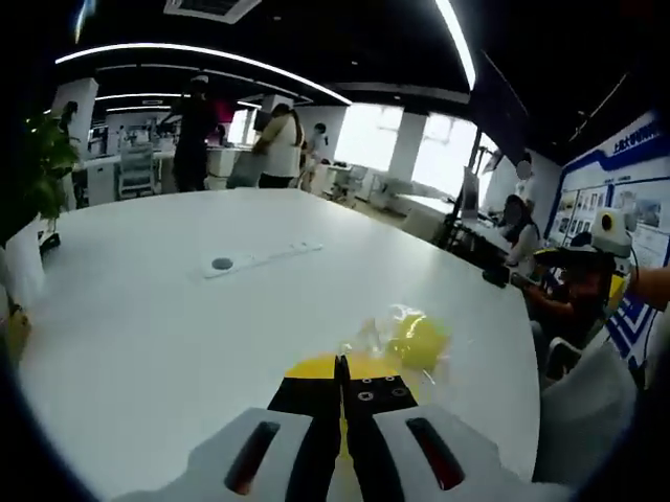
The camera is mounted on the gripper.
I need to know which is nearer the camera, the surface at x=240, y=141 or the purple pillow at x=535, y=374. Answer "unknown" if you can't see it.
unknown

camera to the surface at x=415, y=170 distance pls
(in cm)
455 cm.

Can you see the table?
Yes.

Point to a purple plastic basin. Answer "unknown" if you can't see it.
unknown

Which object lies further away from the lens, the surface at x=367, y=120 or the surface at x=194, y=180?
The surface at x=367, y=120.

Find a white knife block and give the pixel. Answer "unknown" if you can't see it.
unknown

